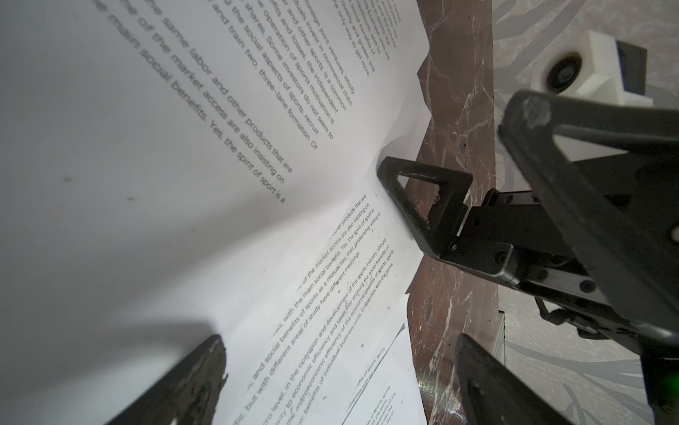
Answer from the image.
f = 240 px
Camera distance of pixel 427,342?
25.6 cm from the camera.
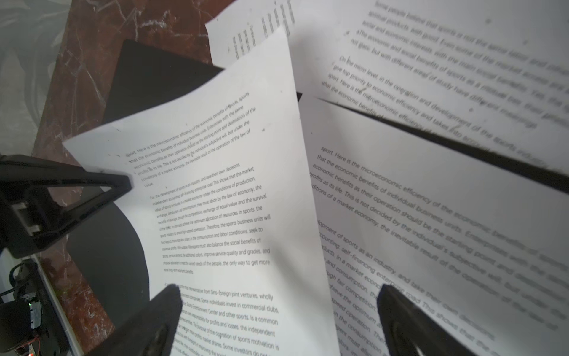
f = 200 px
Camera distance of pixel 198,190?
18.2 cm from the camera.
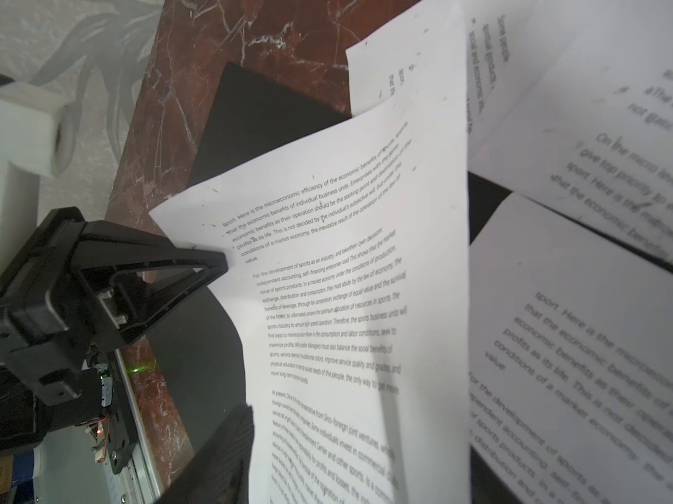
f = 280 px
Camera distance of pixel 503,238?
12.9 cm from the camera.
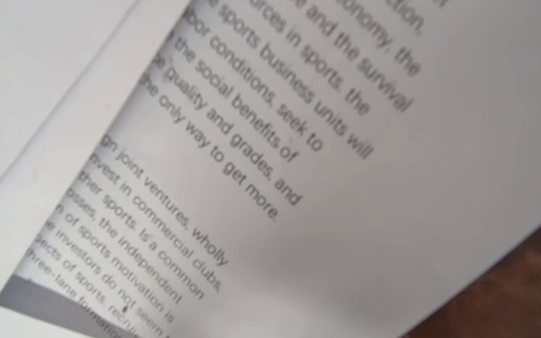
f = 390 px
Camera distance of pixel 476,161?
8.0 cm from the camera.
